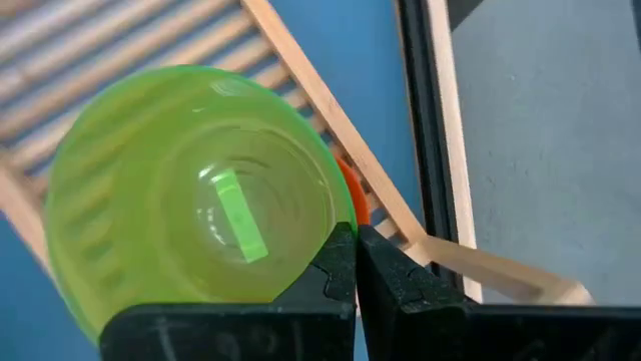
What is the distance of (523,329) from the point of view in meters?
0.03

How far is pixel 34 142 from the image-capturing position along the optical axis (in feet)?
0.83

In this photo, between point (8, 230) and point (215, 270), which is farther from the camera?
point (8, 230)

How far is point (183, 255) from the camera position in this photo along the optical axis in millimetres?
151

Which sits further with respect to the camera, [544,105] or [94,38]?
[544,105]

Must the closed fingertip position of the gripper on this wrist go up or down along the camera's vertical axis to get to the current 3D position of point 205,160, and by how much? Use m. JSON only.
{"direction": "up", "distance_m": 0.028}

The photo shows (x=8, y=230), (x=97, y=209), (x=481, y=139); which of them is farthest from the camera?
(x=481, y=139)

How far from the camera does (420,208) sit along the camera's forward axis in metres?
0.29

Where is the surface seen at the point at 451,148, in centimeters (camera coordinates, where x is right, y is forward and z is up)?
(11.5, 28.9, 2.9)

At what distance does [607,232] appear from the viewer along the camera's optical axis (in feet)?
4.01

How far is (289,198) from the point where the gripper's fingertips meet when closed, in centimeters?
5.0

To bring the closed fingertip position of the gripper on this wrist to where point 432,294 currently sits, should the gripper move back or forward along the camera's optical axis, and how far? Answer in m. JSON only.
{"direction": "back", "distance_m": 0.049}

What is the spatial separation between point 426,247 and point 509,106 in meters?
1.18

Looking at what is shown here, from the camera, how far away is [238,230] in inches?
6.07

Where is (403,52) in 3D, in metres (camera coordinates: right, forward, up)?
(0.075, 0.301, 0.120)

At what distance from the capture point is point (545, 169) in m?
1.21

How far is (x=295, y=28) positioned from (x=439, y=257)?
0.23 m

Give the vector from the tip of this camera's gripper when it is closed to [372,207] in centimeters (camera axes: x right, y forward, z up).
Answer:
(3.1, 16.7, -0.3)

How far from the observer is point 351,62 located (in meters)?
0.29

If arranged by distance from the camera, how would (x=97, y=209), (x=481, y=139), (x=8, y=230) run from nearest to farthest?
1. (x=97, y=209)
2. (x=8, y=230)
3. (x=481, y=139)

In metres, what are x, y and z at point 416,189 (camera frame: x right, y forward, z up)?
(0.084, 0.291, -0.007)

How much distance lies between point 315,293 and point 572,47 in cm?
162.4

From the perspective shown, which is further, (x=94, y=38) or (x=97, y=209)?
(x=94, y=38)

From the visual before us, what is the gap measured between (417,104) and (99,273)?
0.26 metres

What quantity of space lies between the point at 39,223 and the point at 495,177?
1269 mm

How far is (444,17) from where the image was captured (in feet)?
1.00

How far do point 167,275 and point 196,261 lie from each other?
0.01 m
